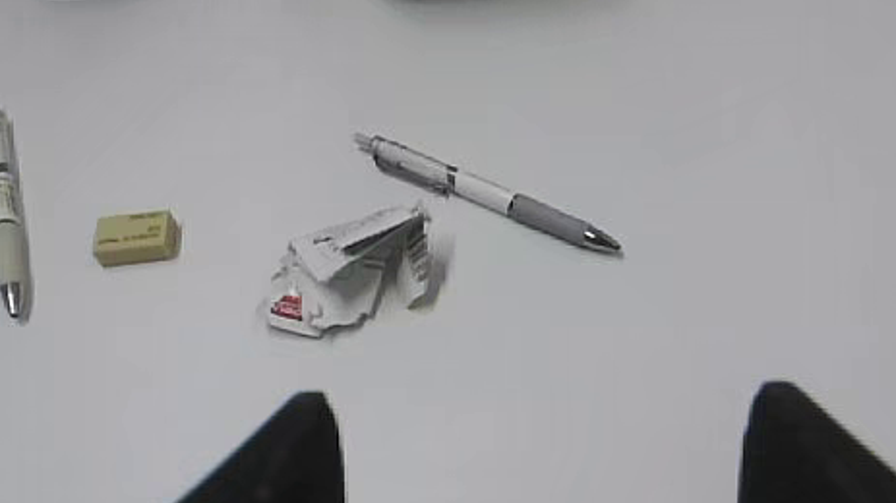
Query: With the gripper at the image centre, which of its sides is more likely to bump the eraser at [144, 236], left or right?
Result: left
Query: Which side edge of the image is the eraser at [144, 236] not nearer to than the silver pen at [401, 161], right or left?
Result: right
